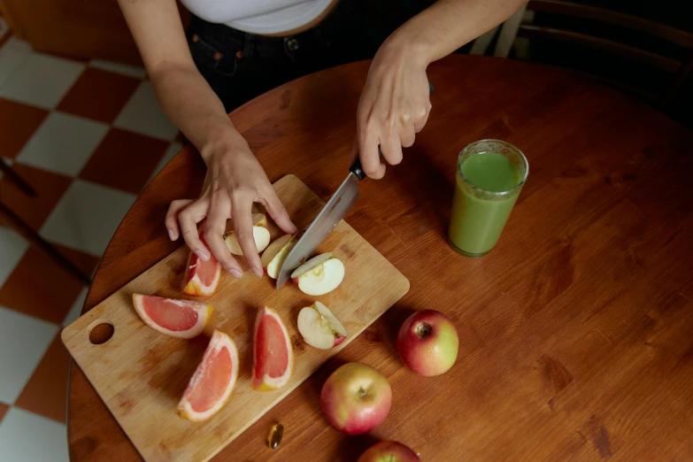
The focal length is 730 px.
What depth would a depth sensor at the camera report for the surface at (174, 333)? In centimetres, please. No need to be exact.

I'd estimate 80 cm.

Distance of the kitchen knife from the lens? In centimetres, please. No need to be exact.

It's about 84 cm away.

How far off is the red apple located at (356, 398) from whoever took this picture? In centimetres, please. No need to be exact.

It's 73 cm away.

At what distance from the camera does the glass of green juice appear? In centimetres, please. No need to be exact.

Looks like 77 cm.

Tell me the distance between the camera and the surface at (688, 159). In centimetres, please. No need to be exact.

Roughly 92 cm.

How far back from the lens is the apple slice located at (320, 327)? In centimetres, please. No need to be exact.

79 cm.

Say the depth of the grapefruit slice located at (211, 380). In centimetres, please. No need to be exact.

About 76 cm from the camera.

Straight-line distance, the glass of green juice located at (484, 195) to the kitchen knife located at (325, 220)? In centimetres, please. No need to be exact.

About 19 cm apart.

